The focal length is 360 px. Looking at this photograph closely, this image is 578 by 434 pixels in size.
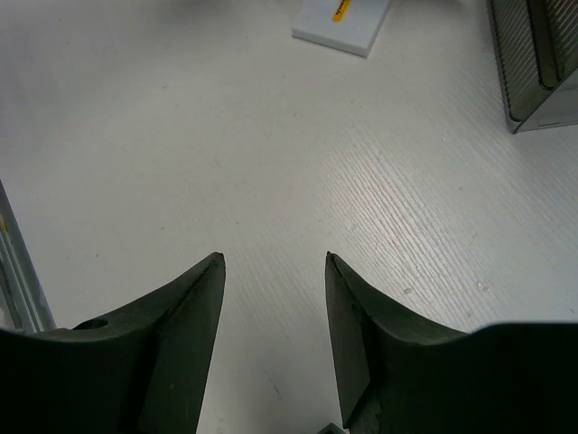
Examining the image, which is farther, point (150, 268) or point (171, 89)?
point (171, 89)

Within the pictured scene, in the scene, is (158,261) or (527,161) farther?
(158,261)

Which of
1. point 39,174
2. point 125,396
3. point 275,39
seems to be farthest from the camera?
point 39,174

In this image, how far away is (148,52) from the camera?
0.366 m

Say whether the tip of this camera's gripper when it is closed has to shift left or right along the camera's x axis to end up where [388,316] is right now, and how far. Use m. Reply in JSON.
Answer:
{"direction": "right", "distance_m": 0.030}

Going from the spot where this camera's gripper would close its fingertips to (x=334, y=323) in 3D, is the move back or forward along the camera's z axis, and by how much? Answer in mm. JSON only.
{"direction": "back", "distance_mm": 28}

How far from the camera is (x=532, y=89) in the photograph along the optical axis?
0.240 meters

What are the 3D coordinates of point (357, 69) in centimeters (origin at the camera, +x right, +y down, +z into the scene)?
(6.1, -13.8, 31.8)

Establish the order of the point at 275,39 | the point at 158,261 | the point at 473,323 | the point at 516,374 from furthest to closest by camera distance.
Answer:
the point at 275,39 > the point at 158,261 > the point at 473,323 > the point at 516,374

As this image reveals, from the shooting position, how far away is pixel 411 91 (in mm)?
304

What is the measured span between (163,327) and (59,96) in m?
0.405

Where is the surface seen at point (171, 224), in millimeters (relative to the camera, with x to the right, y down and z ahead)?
(-108, 2, 324)

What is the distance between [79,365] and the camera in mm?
48

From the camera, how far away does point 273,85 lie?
331 mm

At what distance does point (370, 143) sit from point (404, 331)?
0.827 ft

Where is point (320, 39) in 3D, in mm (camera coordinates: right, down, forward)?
(28, -169, 324)

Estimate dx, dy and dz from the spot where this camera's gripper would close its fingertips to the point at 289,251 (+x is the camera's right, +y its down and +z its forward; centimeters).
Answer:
(0.6, 0.8, 14.9)

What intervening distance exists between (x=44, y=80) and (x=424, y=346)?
1.574 feet

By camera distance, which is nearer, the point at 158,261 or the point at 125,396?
the point at 125,396

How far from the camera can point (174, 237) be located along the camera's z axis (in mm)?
320

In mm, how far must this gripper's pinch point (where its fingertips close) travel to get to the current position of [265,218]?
160

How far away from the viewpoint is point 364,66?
317mm

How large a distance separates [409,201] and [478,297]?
89 millimetres

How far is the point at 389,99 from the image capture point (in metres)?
0.307

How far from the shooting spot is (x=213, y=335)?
0.428 ft

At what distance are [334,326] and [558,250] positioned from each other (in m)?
0.231

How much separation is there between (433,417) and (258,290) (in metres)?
0.254
